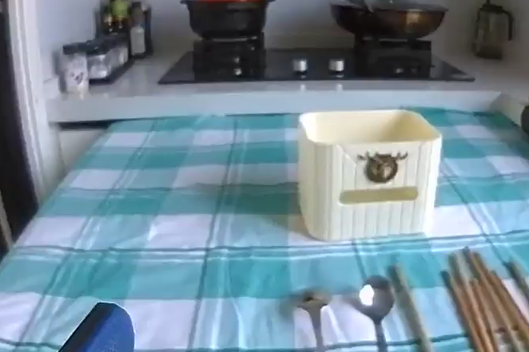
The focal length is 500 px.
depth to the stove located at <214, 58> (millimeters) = 1214
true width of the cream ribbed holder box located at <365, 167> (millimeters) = 168
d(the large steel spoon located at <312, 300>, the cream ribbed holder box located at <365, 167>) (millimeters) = 169
